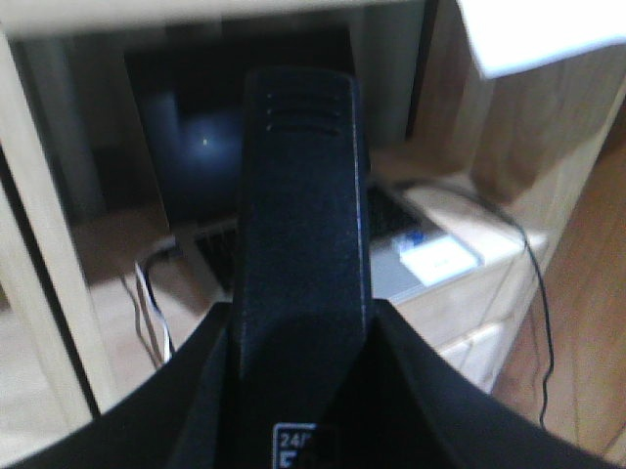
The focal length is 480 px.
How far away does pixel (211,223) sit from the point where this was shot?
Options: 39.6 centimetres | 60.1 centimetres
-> 60.1 centimetres
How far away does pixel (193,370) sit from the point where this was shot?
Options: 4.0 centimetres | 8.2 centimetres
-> 8.2 centimetres
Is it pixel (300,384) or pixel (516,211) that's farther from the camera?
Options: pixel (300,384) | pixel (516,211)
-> pixel (516,211)
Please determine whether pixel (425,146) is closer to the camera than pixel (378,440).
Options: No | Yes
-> No
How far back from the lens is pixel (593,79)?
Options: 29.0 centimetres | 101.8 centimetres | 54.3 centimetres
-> 54.3 centimetres
